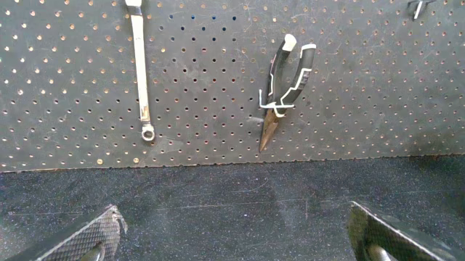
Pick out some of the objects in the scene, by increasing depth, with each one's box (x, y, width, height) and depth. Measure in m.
silver wrench: [125, 0, 30, 141]; 0.312 m
black needle-nose pliers: [259, 34, 57, 118]; 0.324 m
black pegboard: [0, 0, 465, 171]; 0.350 m

